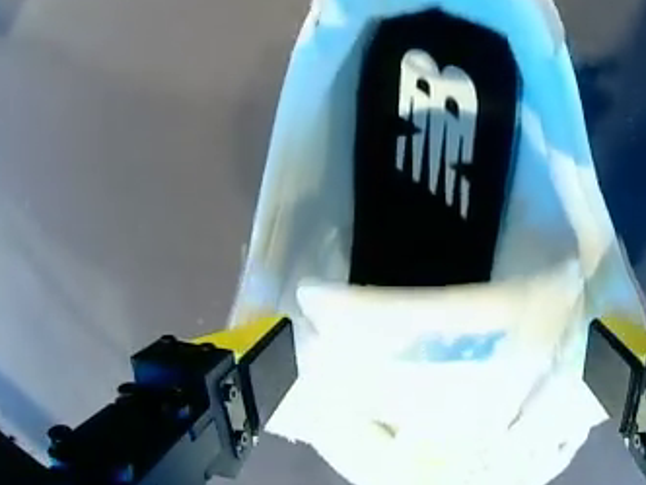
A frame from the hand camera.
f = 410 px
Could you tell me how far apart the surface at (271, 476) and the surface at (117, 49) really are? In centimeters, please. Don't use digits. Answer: twenty-nine centimetres
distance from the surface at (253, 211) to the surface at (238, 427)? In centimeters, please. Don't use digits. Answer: thirteen centimetres
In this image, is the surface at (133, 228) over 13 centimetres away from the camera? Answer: yep
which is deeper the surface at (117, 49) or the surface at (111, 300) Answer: the surface at (111, 300)
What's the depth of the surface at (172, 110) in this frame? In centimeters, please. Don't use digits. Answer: twenty centimetres
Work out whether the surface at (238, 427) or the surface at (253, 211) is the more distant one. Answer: the surface at (253, 211)
